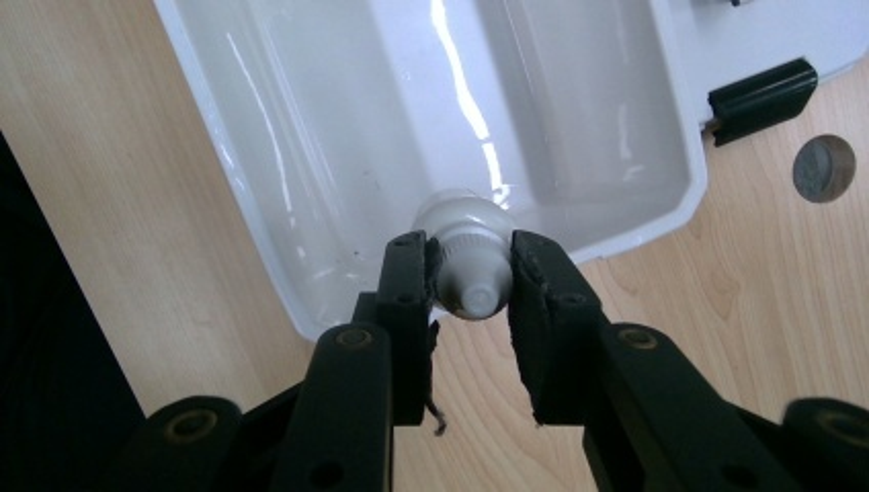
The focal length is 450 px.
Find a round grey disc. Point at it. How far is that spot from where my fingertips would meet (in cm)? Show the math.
Where the fingertips would meet: at (469, 271), depth ~ 11.2 cm
Round grey disc: at (822, 167), depth ~ 32.5 cm
Ahead = object depth - fingertip depth = 32.5 - 11.2 = 21.3 cm
Right of the fingertips ~ 27.7 cm
Down from the fingertips ~ -6.4 cm
Total distance = sqrt(ahead**2 + right**2 + down**2) = sqrt(21.3**2 + 27.7**2 + (-6.4)**2) = 35.5 cm
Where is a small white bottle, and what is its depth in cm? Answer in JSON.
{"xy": [470, 255], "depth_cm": 10.0}
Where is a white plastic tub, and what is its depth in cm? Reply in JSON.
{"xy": [654, 132], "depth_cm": 20.3}
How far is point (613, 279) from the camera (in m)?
0.32
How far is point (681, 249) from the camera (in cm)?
32.1
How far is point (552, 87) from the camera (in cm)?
28.6
